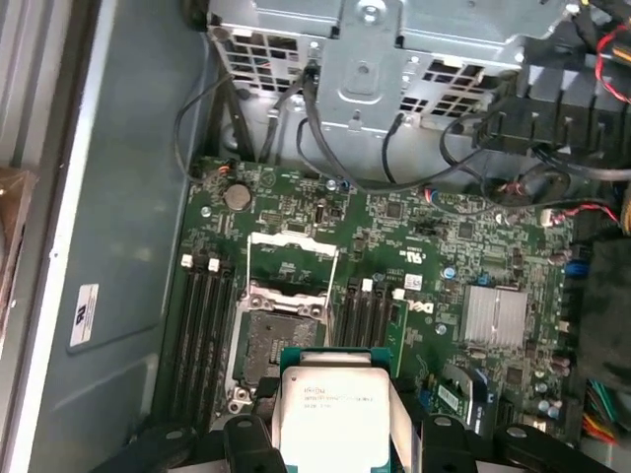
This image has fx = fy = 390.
Along the viewing axis, the spot at pixel 267,271 lies beyond the spot at pixel 103,444 by 6.3 cm.
A string stretched from the spot at pixel 314,146 to the spot at pixel 544,242 would measure 19.9 cm.
The camera is separated from the spot at pixel 410,154 by 32.4 cm.
